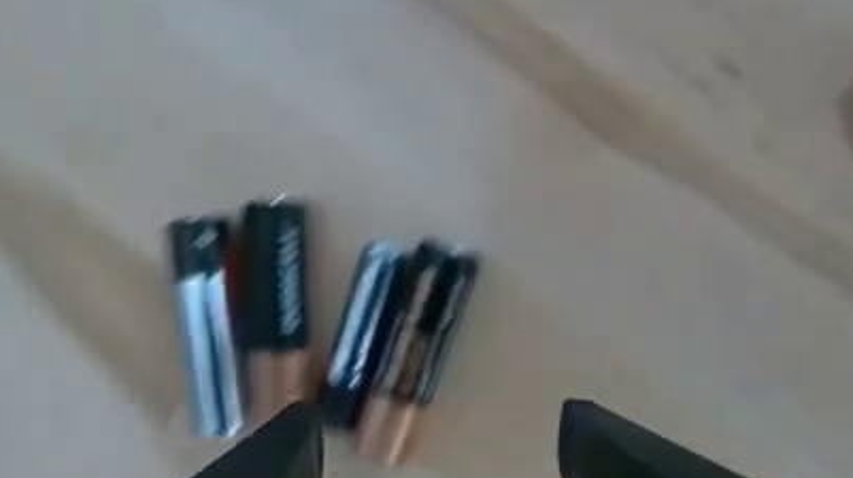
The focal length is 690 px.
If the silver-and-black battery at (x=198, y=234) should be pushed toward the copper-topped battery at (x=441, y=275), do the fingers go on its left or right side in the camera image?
Left.
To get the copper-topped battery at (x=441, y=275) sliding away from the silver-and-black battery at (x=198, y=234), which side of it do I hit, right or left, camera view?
Left.
